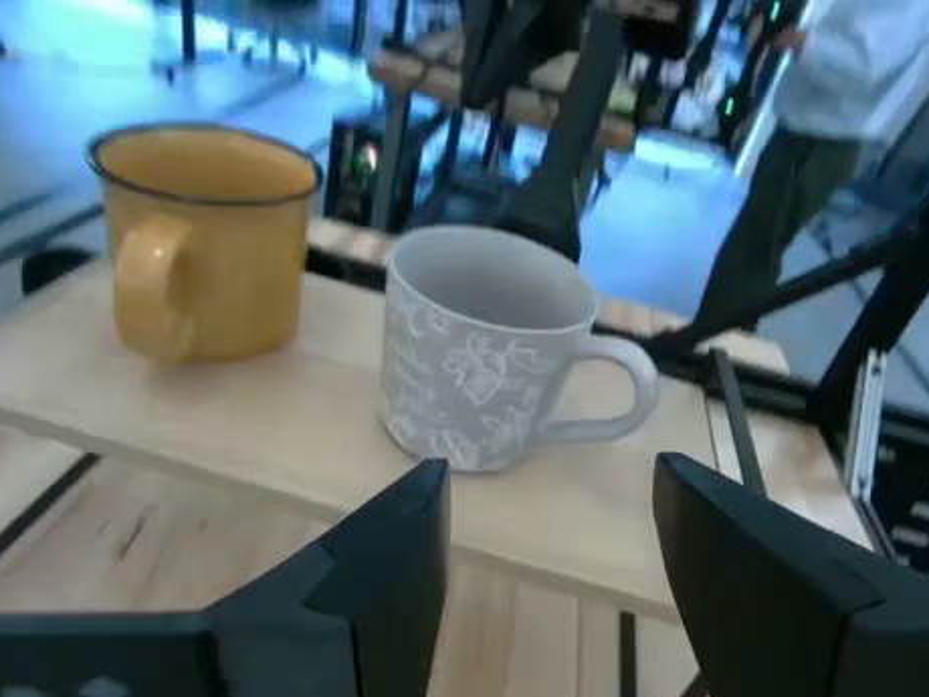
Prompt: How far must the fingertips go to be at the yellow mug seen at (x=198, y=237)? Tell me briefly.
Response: That's about 251 mm.

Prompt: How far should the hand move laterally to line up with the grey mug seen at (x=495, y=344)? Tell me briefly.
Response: 8 mm to the left, roughly.

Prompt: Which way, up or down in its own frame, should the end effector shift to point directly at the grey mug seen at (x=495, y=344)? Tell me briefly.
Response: You'd move down.

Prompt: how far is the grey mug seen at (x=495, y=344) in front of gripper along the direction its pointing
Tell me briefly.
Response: Close to 164 mm.

